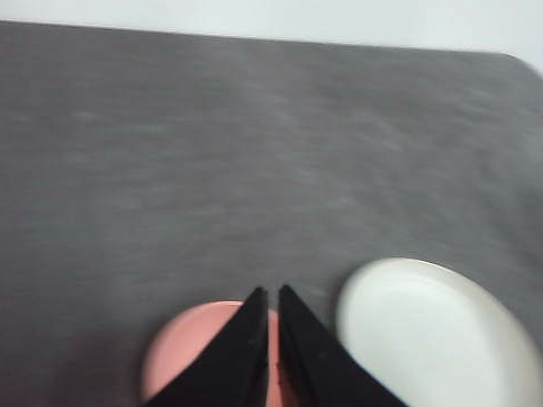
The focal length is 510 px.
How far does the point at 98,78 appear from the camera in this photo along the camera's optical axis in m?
0.63

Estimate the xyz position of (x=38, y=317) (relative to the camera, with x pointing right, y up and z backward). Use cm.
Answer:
(-17.9, -8.7, -40.0)

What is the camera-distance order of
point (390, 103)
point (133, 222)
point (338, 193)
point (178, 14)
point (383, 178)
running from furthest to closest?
point (390, 103) > point (178, 14) > point (383, 178) > point (338, 193) > point (133, 222)

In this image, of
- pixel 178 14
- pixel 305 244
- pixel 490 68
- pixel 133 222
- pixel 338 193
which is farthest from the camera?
pixel 490 68

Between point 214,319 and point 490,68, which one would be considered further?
point 490,68

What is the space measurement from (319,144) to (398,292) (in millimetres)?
238

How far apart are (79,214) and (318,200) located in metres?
0.26

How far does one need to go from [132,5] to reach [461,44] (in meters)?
0.65

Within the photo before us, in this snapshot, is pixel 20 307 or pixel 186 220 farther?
pixel 186 220

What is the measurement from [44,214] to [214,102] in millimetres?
277

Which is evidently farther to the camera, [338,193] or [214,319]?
[338,193]

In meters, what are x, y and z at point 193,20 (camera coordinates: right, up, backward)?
(-0.116, 0.274, -0.755)

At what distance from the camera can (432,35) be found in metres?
0.96

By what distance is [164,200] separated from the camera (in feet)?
1.71

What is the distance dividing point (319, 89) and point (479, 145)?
0.875 ft

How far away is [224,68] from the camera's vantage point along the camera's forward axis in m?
0.73

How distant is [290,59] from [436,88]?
27.7 cm

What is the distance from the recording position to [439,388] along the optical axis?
45.5cm

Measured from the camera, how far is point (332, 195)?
607mm

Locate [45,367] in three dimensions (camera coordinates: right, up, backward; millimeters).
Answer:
(-163, -118, -376)

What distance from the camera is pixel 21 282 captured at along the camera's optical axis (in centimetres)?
41.5

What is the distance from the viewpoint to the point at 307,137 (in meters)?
0.67

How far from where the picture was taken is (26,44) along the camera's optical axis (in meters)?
0.63
